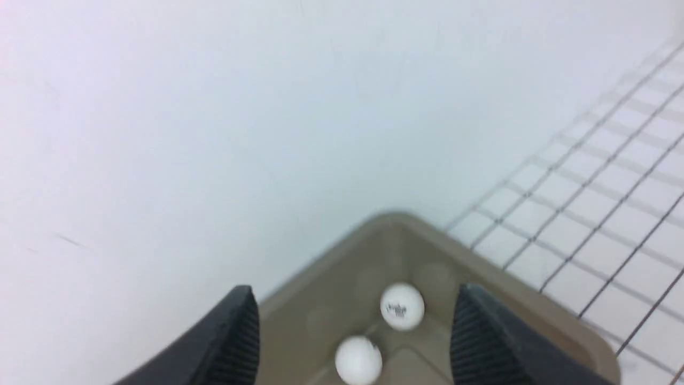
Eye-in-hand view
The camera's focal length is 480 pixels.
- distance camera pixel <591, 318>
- 42.9 cm
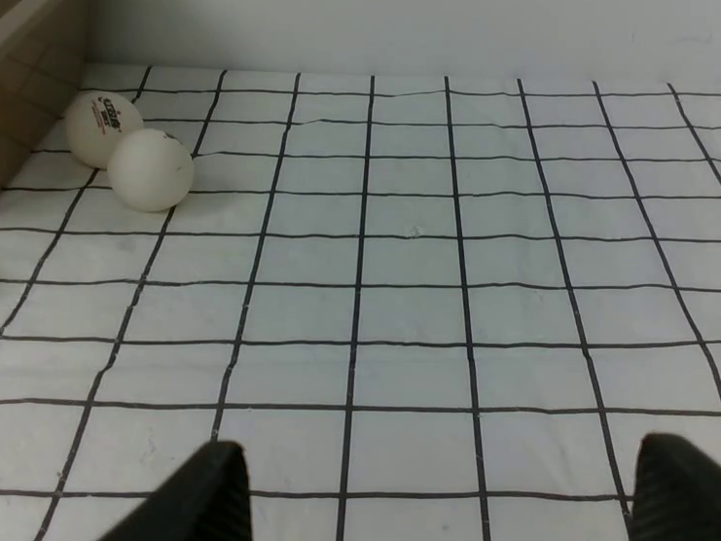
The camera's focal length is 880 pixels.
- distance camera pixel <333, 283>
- 39.1 cm
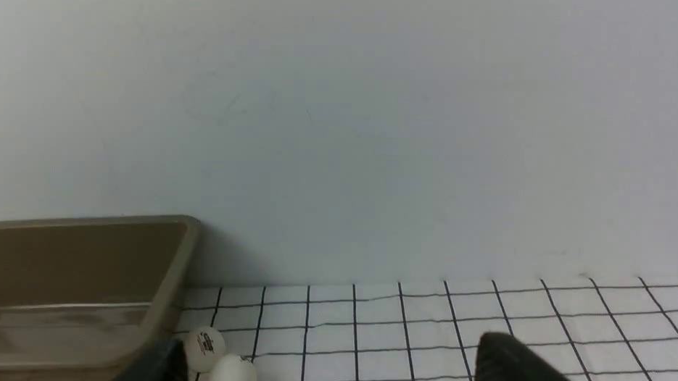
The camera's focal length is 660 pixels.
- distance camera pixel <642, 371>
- 54.0 cm
